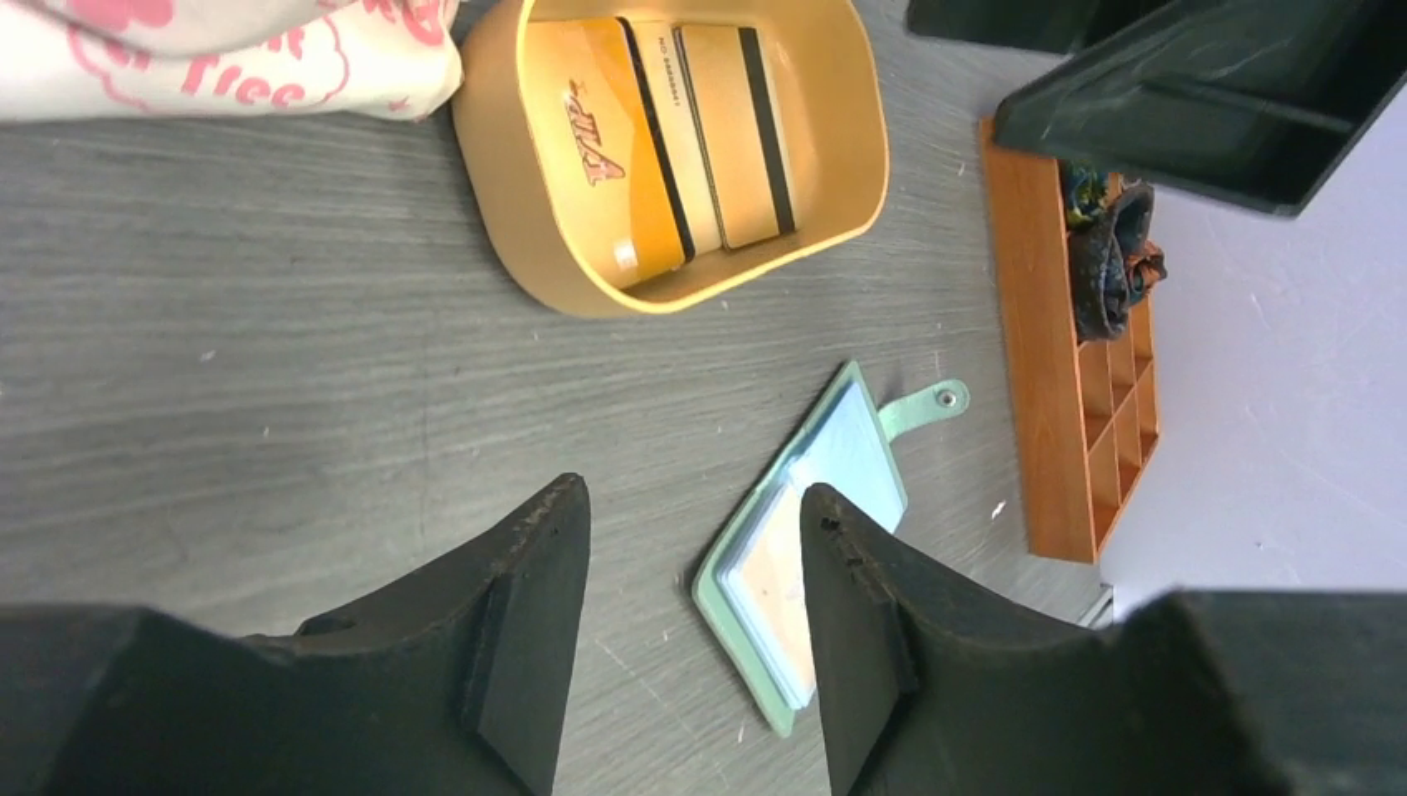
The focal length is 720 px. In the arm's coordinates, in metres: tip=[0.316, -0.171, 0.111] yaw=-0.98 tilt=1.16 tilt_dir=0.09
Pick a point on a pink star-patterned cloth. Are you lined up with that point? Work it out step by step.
Pink star-patterned cloth: at (100, 57)
Going straight down, the gripper lands at: (454, 475)
Error right in the image ≈ -0.091 m
Error up in the image ≈ 0.076 m
Image right, in the arm's axes = (cos(yaw), sin(yaw)) = (cos(-0.98), sin(-0.98)) = (0.557, -0.830)
Image up, in the arm's axes = (-sin(yaw), cos(yaw)) = (0.830, 0.557)
Move = error right · image right + error up · image up = -0.091 · (0.557, -0.830) + 0.076 · (0.830, 0.557) = (0.012, 0.118) m
New position = tip + move = (0.316, -0.171) + (0.012, 0.118) = (0.328, -0.053) m
Length of the move = √(0.012² + 0.118²) = 0.119 m
Lined up (within 0.02 m)? 0.119 ≥ 0.02, so no
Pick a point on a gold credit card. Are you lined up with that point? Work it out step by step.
Gold credit card: at (720, 48)
Going straight down, the gripper lands at: (454, 475)
Error right in the image ≈ 0.099 m
Error up in the image ≈ 0.166 m
Image right, in the arm's axes = (cos(yaw), sin(yaw)) = (cos(-0.98), sin(-0.98)) = (0.557, -0.830)
Image up, in the arm's axes = (-sin(yaw), cos(yaw)) = (0.830, 0.557)
Move = error right · image right + error up · image up = 0.099 · (0.557, -0.830) + 0.166 · (0.830, 0.557) = (0.193, 0.010) m
New position = tip + move = (0.316, -0.171) + (0.193, 0.010) = (0.509, -0.161) m
Length of the move = √(0.193² + 0.010²) = 0.193 m
Lined up (within 0.02 m)? 0.193 ≥ 0.02, so no
